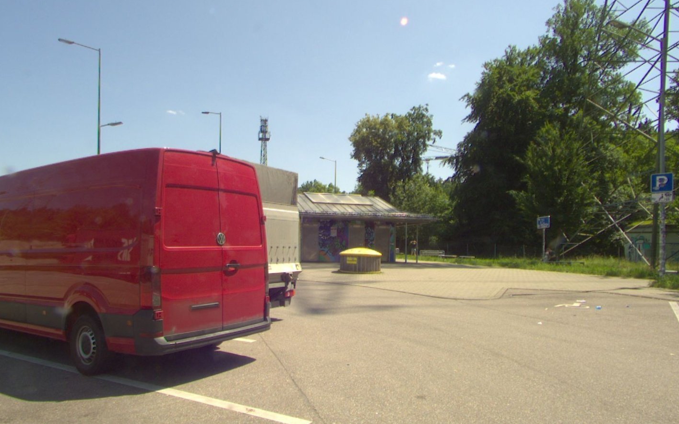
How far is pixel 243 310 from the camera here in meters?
5.63

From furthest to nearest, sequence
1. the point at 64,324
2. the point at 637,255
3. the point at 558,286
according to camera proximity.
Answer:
the point at 637,255, the point at 558,286, the point at 64,324

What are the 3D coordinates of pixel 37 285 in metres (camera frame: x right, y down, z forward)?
(-3.92, 0.91, 5.78)

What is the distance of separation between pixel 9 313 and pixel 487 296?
463 inches

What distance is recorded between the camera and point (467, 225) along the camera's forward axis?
5831 cm

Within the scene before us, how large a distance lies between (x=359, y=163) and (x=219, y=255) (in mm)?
64495

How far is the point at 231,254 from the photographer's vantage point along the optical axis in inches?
218

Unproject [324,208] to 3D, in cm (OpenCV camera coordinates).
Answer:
(-98, -17, 2909)

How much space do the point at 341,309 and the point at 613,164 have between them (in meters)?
49.1

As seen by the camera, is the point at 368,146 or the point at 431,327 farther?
the point at 368,146

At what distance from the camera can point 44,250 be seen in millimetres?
5759

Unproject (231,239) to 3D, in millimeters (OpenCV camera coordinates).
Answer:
(-1307, 319, 5568)

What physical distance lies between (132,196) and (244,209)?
1.36 meters

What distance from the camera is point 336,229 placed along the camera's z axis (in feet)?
97.5

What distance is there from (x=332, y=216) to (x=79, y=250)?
22602 millimetres

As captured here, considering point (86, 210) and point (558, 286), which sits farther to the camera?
point (558, 286)

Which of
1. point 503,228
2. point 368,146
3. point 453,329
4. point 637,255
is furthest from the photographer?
point 368,146

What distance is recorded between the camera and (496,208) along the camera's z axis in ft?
179

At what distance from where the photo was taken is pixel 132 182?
5.01 metres

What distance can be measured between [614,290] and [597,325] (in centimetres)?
780

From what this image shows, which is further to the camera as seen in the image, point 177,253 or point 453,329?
point 453,329

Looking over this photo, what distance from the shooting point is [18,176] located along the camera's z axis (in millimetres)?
6488

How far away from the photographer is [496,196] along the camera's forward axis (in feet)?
167
